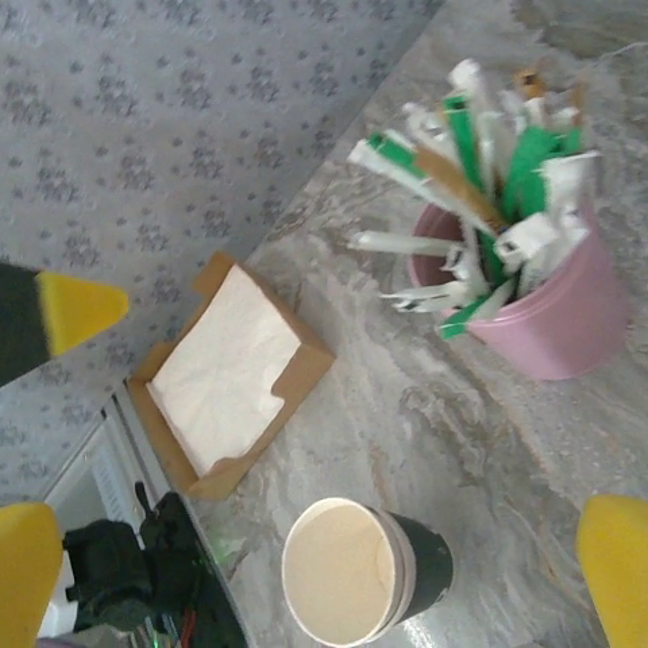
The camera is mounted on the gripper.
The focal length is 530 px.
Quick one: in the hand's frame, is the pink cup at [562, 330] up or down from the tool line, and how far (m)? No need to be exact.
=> Down by 0.07 meters.
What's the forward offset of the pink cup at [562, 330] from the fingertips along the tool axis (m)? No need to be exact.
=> 0.23 meters.
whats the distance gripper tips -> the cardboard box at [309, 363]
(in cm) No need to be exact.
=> 44 centimeters.
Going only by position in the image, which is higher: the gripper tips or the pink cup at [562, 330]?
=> The pink cup at [562, 330].
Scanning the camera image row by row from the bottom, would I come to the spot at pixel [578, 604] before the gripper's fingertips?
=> Yes.
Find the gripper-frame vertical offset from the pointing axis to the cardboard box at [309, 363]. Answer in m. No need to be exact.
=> Down by 0.19 meters.
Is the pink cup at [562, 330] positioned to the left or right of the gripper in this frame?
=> Right.
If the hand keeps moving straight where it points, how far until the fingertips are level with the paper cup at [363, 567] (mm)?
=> 226 millimeters.
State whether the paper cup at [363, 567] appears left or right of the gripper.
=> Right.
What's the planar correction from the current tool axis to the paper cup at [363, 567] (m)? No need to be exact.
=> Right by 0.04 meters, down by 0.28 meters.
